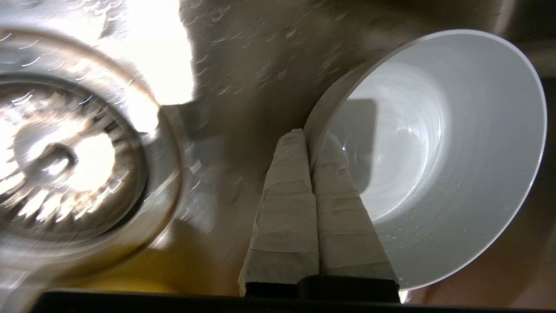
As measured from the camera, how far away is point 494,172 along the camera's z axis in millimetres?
153

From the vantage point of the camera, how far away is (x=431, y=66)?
0.143 meters

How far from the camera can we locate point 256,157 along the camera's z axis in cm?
16.3

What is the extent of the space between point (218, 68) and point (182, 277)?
0.125 metres

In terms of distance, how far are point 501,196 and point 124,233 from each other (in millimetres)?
204

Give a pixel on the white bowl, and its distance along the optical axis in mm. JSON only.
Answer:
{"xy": [455, 152], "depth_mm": 165}

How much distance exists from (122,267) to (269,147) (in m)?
0.104

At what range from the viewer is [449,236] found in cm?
15.9

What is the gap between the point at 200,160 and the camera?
0.153 m

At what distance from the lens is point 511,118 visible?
142 millimetres

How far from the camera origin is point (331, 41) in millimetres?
152

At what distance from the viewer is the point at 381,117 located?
0.524ft

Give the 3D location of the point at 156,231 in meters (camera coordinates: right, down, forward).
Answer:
(-0.070, 0.043, 0.160)

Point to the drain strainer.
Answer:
[65,161]

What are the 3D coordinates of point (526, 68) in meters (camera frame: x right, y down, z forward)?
(0.110, -0.040, 0.123)

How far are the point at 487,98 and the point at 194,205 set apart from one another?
0.169 metres
